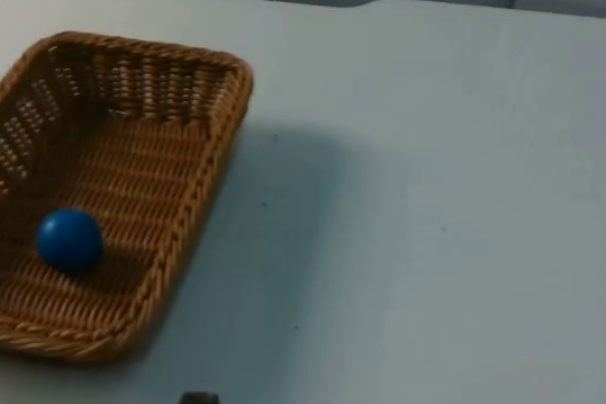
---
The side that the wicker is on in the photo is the left.
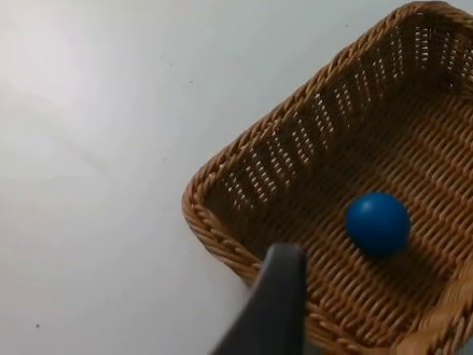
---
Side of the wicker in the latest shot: right.
